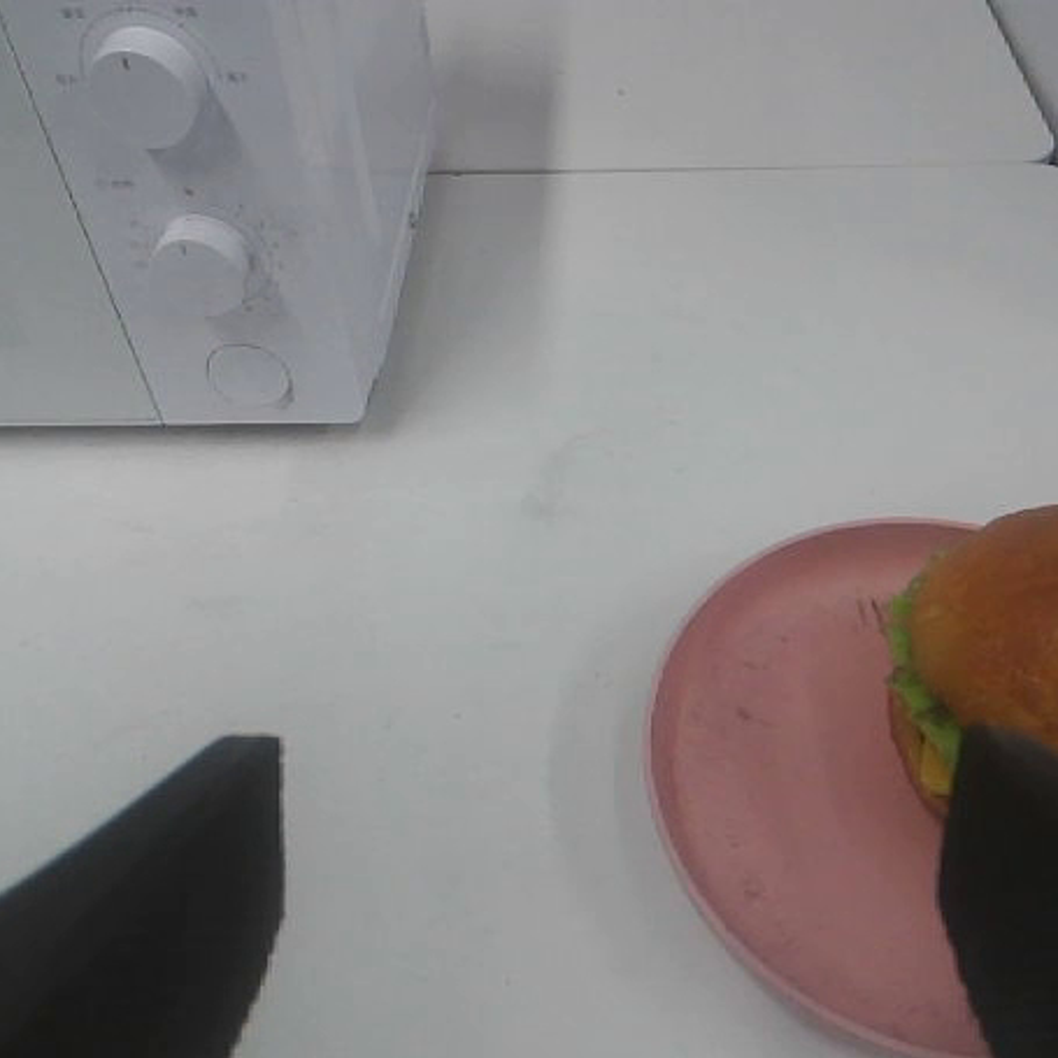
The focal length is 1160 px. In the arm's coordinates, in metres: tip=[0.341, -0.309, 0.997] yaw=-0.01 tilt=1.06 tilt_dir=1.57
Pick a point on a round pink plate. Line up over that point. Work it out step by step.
Round pink plate: pixel (777, 768)
Spot straight below the gripper: below the image
Error right in the image ≈ 0.060 m
Error up in the image ≈ 0.143 m
Image right, in the arm's axes = (cos(yaw), sin(yaw)) = (cos(-0.01), sin(-0.01)) = (1.000, -0.010)
Image up, in the arm's axes = (-sin(yaw), cos(yaw)) = (0.010, 1.000)
Move = error right * image right + error up * image up = 0.060 * (1.000, -0.010) + 0.143 * (0.010, 1.000) = (0.061, 0.142) m
Target = tip + move = (0.341, -0.309) + (0.061, 0.142) = (0.402, -0.167) m
Distance to move = sqrt(0.061^2 + 0.142^2) = 0.155 m
Lined up to begin with (within 0.02 m)? 0.155 >= 0.02, so no
